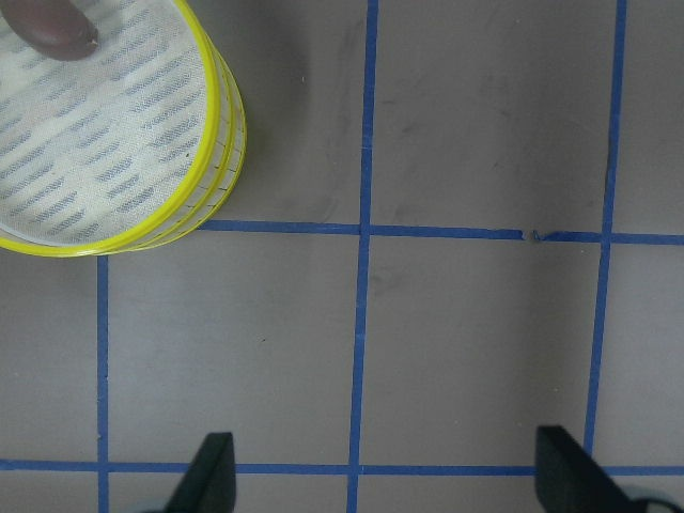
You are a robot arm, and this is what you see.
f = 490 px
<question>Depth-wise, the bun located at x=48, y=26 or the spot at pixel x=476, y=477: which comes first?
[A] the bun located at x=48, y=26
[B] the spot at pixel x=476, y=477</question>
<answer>A</answer>
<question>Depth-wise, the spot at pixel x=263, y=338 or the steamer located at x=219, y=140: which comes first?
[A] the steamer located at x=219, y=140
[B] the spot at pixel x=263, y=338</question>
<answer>A</answer>
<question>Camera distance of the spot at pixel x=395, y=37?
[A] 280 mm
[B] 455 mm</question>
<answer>B</answer>
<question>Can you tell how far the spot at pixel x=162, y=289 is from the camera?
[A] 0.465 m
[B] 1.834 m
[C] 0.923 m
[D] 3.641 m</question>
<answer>A</answer>
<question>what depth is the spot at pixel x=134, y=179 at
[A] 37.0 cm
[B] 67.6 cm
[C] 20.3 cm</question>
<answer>A</answer>
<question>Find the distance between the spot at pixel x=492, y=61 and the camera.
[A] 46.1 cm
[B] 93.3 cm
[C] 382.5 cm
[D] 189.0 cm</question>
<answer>A</answer>
